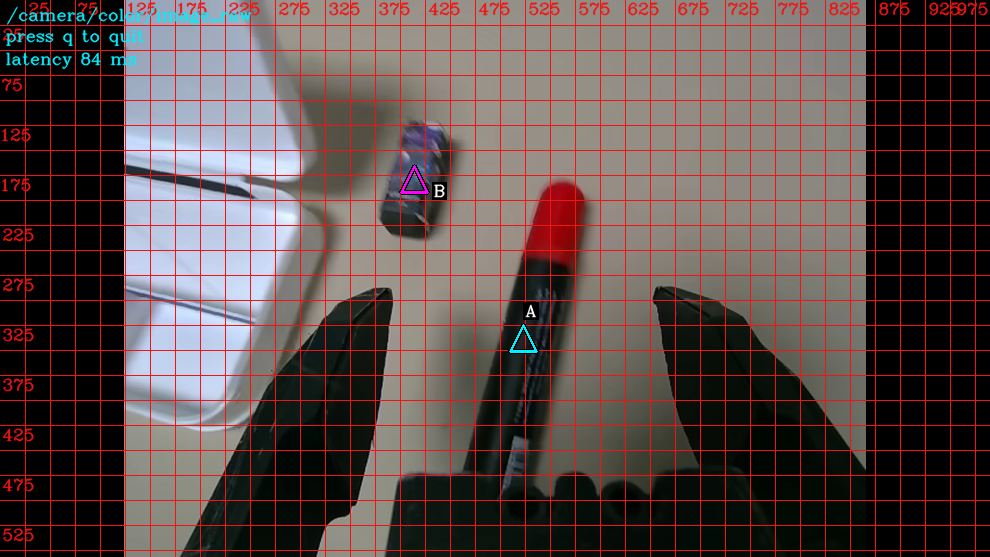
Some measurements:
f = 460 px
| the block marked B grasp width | 0.021 m |
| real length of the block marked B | 0.045 m |
